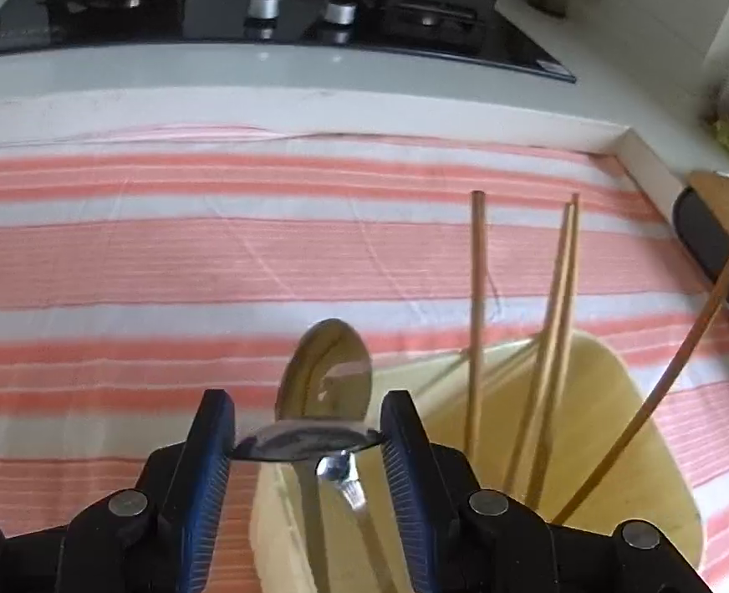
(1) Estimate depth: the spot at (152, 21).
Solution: 47.3 cm
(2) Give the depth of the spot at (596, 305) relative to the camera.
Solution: 42.6 cm
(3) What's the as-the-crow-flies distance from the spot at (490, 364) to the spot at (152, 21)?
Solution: 50.7 cm
